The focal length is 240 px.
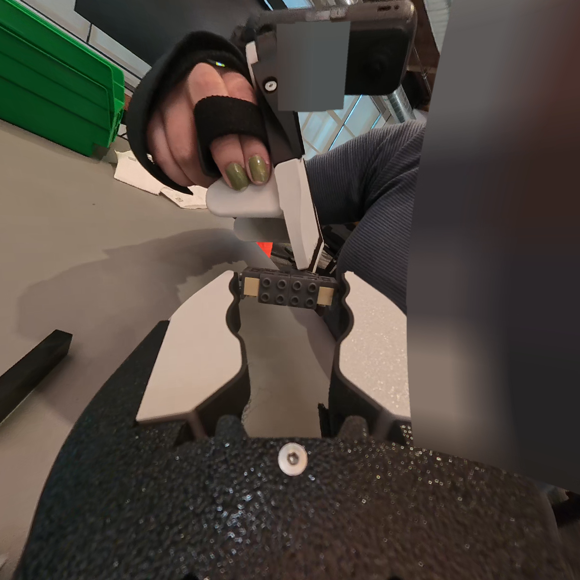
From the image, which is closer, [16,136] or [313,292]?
[313,292]

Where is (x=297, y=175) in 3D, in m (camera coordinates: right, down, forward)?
(0.004, -0.058, 0.124)

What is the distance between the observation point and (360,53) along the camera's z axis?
15.6 cm

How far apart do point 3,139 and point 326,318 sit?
45.5cm

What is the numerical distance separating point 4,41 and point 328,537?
52.8cm

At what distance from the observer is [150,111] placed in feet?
0.497

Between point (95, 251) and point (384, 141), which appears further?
point (384, 141)

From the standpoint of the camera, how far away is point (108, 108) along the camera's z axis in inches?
13.64

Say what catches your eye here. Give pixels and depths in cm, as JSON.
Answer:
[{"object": "table", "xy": [78, 244], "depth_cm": 21.1}]

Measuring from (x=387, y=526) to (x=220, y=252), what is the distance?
0.358 m

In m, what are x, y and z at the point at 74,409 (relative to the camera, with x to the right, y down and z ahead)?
(-0.105, 0.058, 0.119)

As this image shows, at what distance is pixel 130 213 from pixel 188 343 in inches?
11.98

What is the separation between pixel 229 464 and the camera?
49mm

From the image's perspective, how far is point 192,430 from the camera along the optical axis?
0.063m

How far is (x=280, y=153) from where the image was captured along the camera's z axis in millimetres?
124

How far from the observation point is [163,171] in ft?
0.561

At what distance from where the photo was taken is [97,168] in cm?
36.6

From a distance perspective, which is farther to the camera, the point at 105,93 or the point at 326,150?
the point at 326,150
